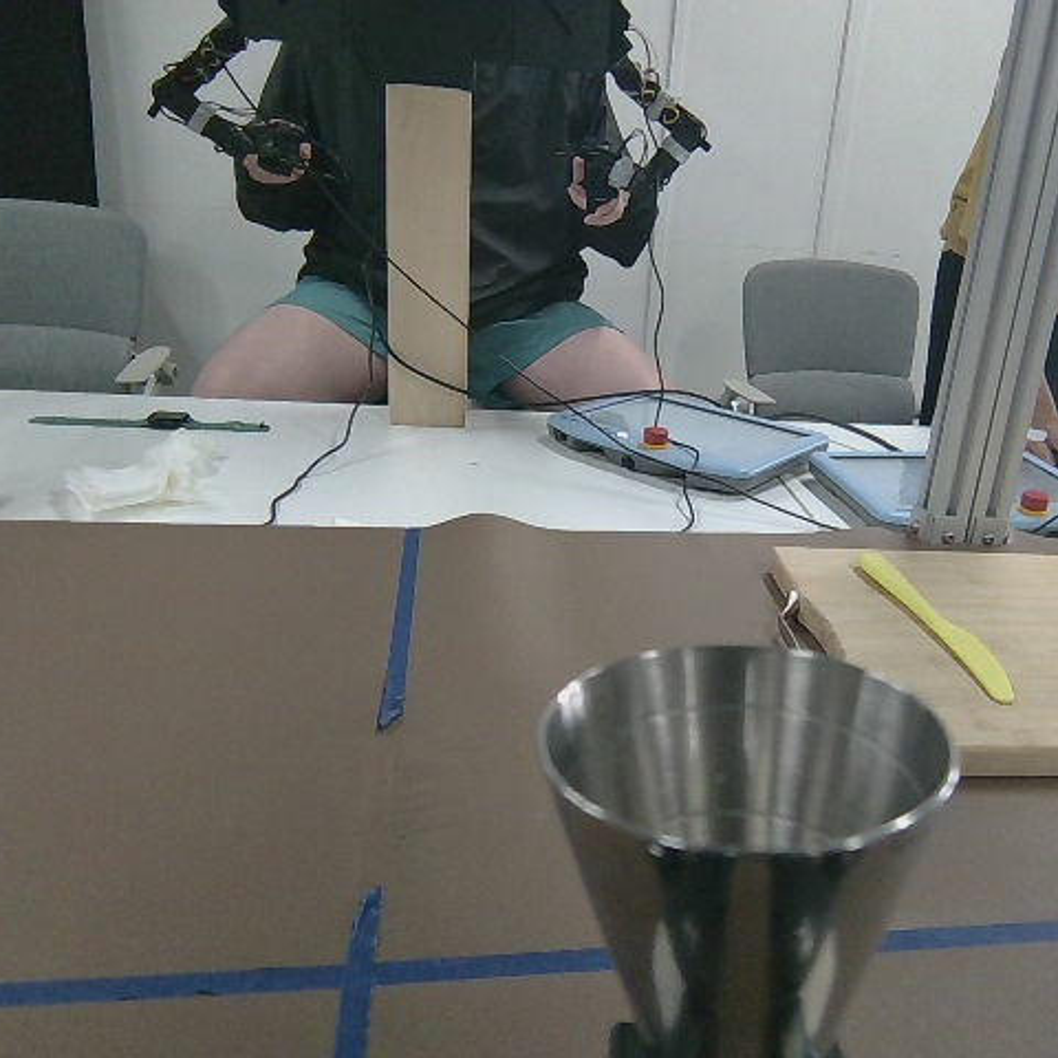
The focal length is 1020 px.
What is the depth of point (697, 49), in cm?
239.4
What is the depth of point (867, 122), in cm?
253.6
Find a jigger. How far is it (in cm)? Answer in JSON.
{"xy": [732, 920], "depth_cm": 20.9}
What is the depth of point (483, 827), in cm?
42.2
